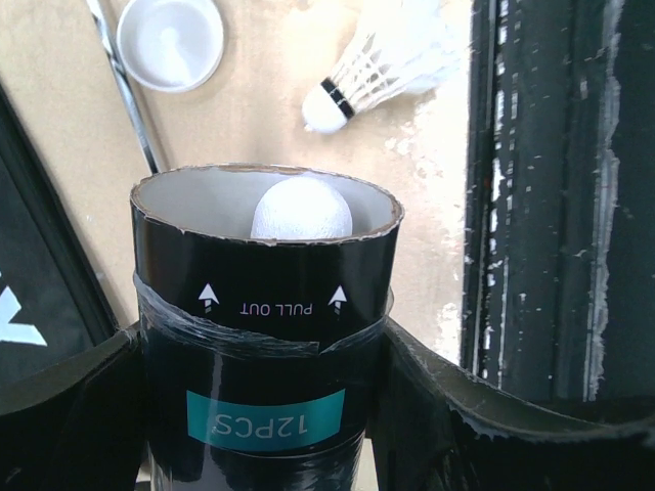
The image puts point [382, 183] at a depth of 0.274 metres.
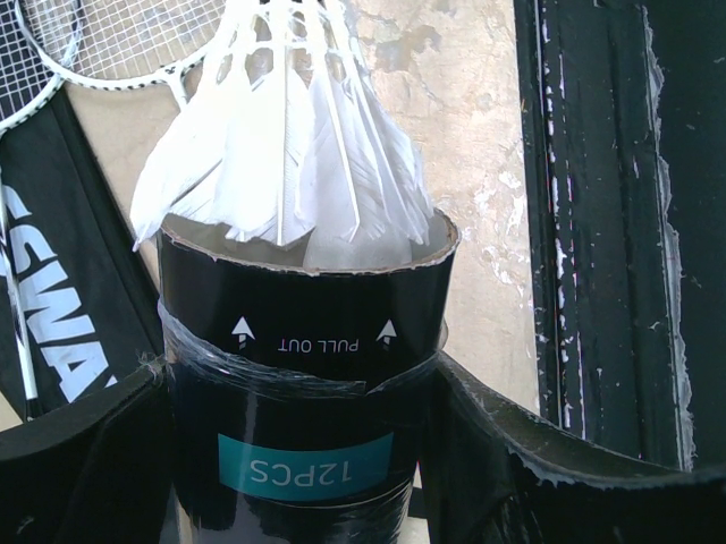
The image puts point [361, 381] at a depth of 0.089 metres.
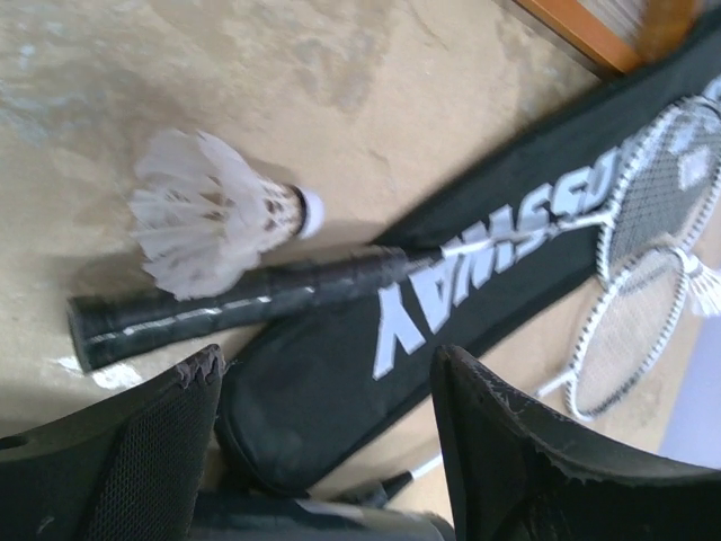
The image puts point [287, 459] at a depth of 0.261 metres.
